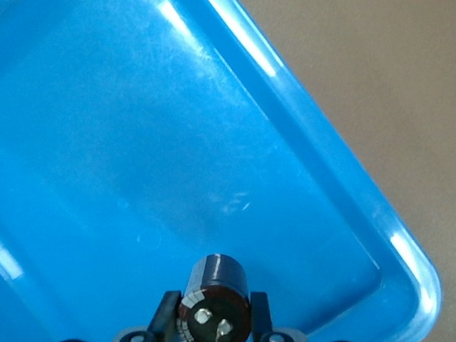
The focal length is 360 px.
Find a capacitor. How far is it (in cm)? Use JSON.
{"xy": [213, 305], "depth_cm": 13.9}
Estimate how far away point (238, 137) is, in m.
0.219
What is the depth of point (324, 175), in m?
0.201
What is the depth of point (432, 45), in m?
0.200
